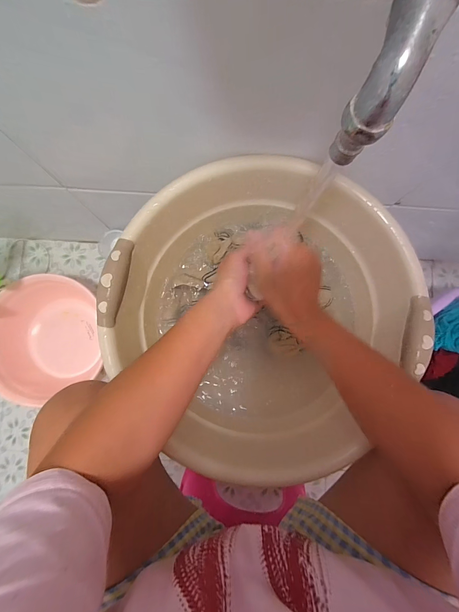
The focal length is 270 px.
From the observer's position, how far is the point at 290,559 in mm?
225

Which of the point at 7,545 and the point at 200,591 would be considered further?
the point at 200,591

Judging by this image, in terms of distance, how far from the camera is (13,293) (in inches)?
26.53

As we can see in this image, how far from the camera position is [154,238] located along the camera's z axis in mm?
387

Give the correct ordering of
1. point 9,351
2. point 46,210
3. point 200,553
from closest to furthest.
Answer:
1. point 200,553
2. point 9,351
3. point 46,210

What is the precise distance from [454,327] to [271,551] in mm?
654

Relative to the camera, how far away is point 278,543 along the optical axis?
244 millimetres

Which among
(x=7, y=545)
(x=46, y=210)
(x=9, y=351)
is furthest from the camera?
(x=46, y=210)

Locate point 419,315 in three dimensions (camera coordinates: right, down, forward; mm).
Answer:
(241, 12, 337)

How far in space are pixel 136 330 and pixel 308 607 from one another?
33.5 centimetres

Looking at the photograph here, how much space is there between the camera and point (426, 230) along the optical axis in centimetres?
79.7

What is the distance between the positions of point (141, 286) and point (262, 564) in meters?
0.346

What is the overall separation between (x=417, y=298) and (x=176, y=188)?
349 millimetres

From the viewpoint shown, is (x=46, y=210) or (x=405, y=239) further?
(x=46, y=210)

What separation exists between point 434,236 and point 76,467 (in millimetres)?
994

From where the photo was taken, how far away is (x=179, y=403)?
267 millimetres

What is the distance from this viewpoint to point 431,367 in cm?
66.0

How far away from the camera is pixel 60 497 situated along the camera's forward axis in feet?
0.610

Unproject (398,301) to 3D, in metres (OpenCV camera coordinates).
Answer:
(0.236, -0.006, 0.371)

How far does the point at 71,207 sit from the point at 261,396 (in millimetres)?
764

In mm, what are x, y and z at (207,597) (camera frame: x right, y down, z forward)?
(-14, 190, 173)

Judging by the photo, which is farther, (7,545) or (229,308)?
(229,308)

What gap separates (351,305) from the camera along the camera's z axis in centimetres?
46.4
